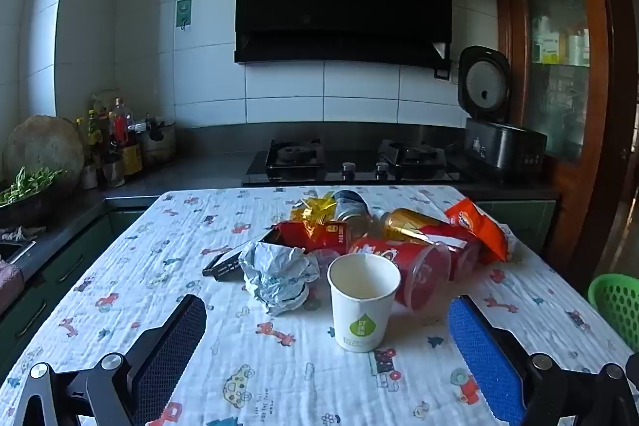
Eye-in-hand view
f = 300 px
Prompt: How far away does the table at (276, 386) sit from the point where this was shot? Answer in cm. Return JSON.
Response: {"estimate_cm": 24.1}

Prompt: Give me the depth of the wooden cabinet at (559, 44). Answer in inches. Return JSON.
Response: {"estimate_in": 31.4}

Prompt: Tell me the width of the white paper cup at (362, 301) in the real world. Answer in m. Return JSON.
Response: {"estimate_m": 0.057}

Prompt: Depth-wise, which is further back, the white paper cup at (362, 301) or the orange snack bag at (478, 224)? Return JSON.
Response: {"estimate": "orange snack bag"}

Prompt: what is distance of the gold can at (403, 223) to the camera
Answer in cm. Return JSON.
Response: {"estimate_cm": 43.7}

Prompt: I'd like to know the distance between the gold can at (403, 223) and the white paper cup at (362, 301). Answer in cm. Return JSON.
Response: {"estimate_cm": 22.3}

